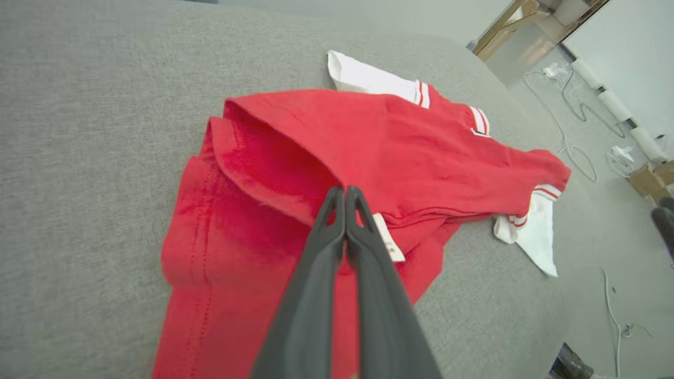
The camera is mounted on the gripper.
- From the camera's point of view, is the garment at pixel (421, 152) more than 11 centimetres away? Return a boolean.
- true
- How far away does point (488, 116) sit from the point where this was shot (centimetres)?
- around 38.0 centimetres
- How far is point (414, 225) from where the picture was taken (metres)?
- around 0.185 metres
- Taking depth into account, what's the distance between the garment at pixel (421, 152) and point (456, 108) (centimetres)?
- around 13.5 centimetres
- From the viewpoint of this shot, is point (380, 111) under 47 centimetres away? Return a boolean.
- true
